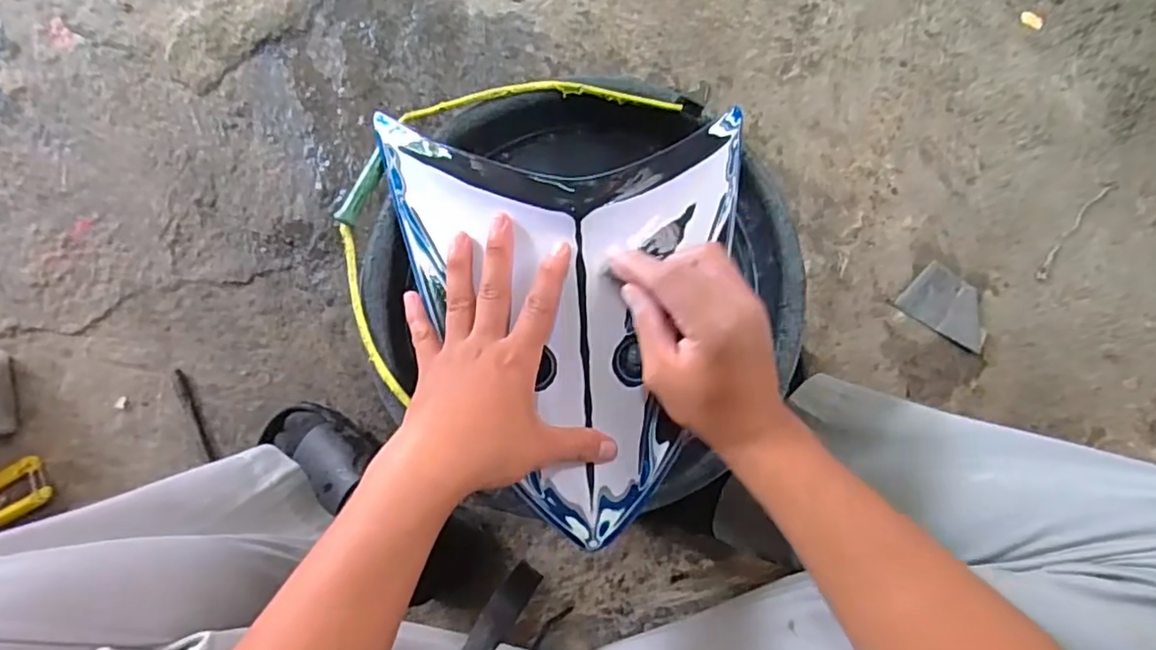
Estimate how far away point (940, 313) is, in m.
0.71
